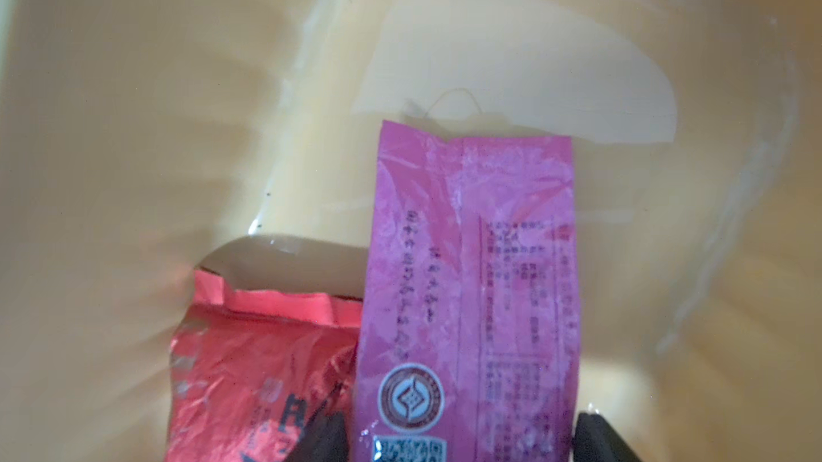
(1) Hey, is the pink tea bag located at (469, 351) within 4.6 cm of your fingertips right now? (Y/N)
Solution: Y
